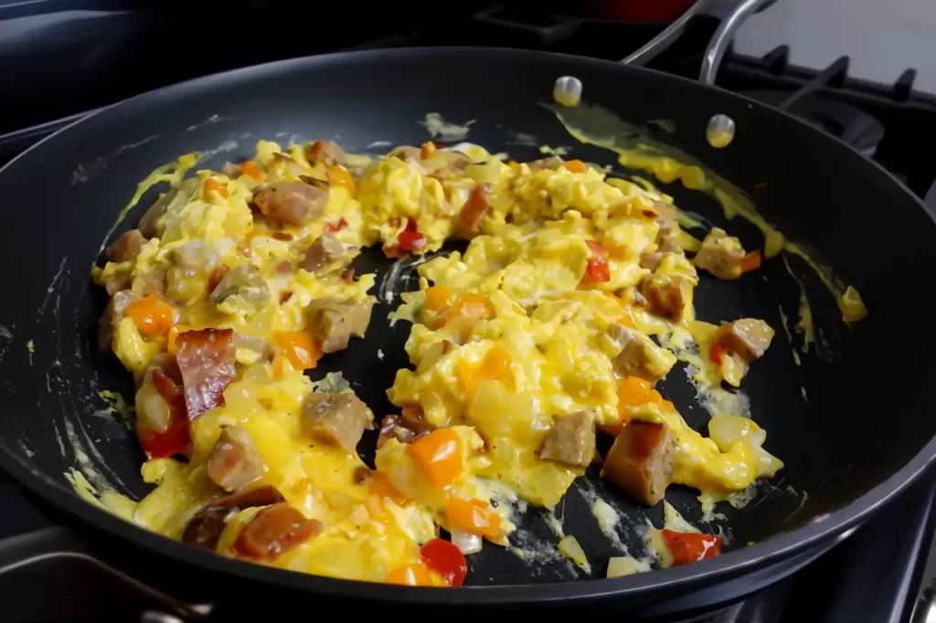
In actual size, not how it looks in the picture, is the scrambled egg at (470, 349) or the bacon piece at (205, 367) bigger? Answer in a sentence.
In actual size, the bigger of the bacon piece at (205, 367) and the scrambled egg at (470, 349) is the scrambled egg.

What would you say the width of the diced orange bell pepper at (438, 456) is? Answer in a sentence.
The physical width of the diced orange bell pepper at (438, 456) comes out to 15 mm.

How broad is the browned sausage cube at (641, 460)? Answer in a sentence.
The browned sausage cube at (641, 460) has a width of 19 mm.

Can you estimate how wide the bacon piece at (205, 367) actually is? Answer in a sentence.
The real width of the bacon piece at (205, 367) is roughly 17 mm.

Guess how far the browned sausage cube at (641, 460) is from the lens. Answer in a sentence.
The camera's distance to the browned sausage cube at (641, 460) comes out to 323 mm.

